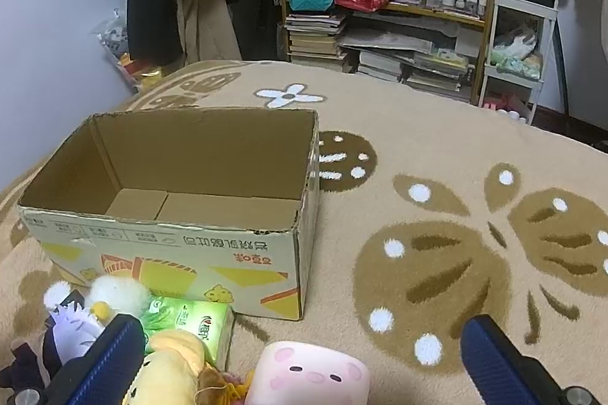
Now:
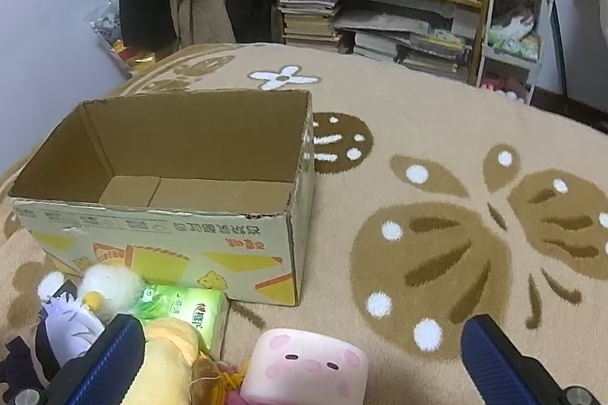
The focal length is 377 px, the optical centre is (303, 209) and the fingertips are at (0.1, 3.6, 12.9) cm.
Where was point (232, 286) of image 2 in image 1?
[238, 299]
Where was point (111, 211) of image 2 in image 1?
[120, 224]
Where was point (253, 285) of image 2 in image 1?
[259, 299]
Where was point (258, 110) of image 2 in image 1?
[264, 128]
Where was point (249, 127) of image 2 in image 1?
[256, 145]
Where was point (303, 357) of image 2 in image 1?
[307, 369]
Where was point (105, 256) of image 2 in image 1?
[113, 267]
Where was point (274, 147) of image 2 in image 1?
[281, 164]
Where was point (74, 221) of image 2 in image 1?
[82, 232]
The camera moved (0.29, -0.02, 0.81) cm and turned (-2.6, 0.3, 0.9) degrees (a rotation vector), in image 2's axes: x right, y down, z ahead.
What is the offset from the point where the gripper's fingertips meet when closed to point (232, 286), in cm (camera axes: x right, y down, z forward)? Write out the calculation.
In image 1: (238, 299)
Lens distortion: small
With the camera's turn undone = (238, 299) rotated by (2.6, -0.3, -0.9) degrees = (238, 282)
Shift in x = 238 − 232 = 6 px, too small to triangulate
Estimated depth ≈ 28.4 cm
Right of the camera ≈ -5.5 cm
Down from the camera ≈ 6.0 cm
From the fingertips = (right, down, depth) − fingertips = (-5.5, 6.0, 28.4) − (0.1, 3.6, 12.9) = (-5.6, 2.4, 15.5) cm
Would the fingertips close on that exact spot? no
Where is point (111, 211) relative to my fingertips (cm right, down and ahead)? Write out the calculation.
In image 1: (120, 224)
Lens distortion: too large to triangulate
Estimated depth ≈ 22.6 cm
Right of the camera ≈ -12.7 cm
Down from the camera ≈ 0.2 cm
From the fingertips = (right, down, depth) − fingertips = (-12.7, 0.2, 22.6) − (0.1, 3.6, 12.9) = (-12.8, -3.4, 9.7) cm
Would the fingertips close on that exact spot? no
